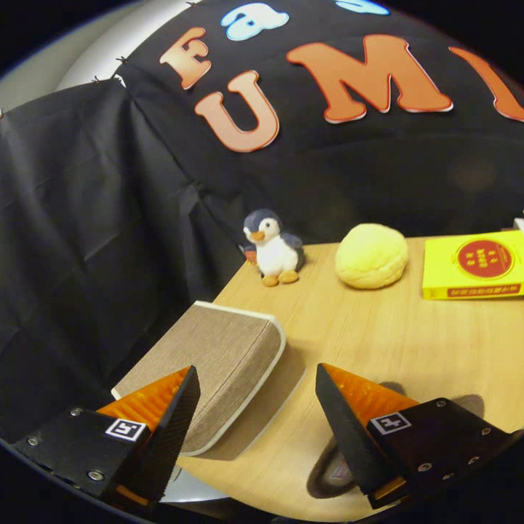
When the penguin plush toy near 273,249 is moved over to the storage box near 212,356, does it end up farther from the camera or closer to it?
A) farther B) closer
B

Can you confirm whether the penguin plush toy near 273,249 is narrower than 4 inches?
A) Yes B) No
B

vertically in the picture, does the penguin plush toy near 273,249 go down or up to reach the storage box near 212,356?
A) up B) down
B

